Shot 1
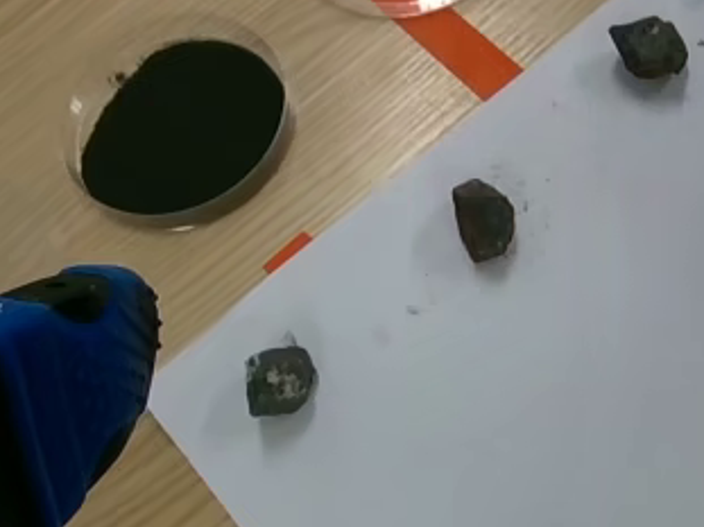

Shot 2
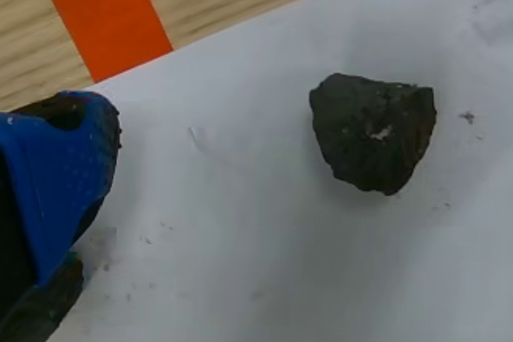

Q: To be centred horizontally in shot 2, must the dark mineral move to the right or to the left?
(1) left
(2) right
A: 1
